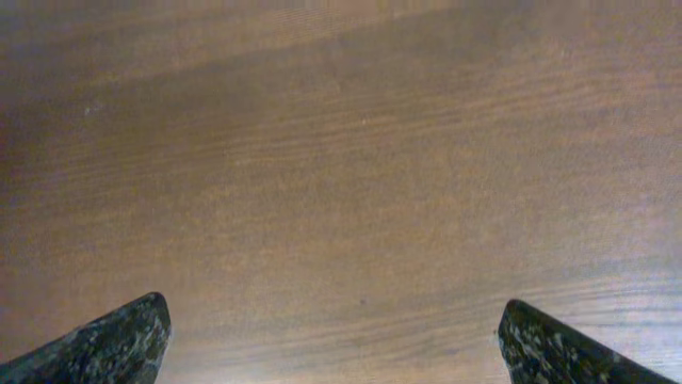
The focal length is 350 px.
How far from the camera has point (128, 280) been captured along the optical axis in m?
0.308

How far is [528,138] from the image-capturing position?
26.9cm

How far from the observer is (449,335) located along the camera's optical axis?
10.33 inches

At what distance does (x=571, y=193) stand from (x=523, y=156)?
0.145ft

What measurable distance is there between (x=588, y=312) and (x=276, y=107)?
11.54 inches

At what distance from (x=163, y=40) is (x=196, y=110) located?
0.082 metres

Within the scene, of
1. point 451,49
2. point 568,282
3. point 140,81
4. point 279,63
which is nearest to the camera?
point 568,282

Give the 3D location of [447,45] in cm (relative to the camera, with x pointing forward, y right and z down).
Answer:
(28.7, 8.7, -12.3)

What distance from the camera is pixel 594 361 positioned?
6.4 cm

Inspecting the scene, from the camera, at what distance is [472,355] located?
259 mm

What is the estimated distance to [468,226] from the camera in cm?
26.9

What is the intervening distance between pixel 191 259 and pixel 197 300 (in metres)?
0.035

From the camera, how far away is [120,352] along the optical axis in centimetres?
7.4

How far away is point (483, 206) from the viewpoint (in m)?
0.269

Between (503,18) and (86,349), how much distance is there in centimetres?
33.2

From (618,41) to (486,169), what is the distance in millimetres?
143

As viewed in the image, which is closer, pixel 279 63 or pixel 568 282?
pixel 568 282

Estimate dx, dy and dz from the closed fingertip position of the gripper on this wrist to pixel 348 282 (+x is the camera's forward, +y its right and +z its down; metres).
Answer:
(0.183, 0.006, 0.038)

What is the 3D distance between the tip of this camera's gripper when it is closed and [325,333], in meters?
0.198

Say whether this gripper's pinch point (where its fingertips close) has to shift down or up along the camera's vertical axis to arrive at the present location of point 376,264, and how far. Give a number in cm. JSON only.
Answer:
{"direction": "down", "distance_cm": 2.3}

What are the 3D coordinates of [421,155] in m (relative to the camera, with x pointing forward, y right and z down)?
(0.281, 0.064, -0.030)

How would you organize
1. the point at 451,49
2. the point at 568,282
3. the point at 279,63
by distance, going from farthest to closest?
the point at 279,63, the point at 451,49, the point at 568,282

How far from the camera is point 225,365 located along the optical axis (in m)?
0.286

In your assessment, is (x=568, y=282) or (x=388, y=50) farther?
(x=388, y=50)

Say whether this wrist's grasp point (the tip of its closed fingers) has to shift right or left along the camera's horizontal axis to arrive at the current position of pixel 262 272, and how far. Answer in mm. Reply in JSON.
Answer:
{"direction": "left", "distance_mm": 66}

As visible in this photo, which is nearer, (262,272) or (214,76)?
(262,272)

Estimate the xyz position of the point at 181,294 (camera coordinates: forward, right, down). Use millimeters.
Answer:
(299, -140, 89)
